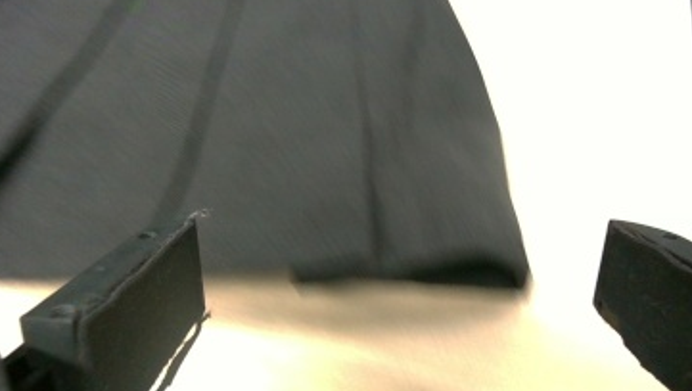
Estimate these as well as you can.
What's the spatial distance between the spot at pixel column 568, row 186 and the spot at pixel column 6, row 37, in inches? 12.0 in
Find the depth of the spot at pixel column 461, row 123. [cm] 20.0 cm
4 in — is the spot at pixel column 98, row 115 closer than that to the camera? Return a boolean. False
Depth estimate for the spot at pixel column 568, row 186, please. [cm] 18.2 cm
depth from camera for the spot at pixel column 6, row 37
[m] 0.240 m
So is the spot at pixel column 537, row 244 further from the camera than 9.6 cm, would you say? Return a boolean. True
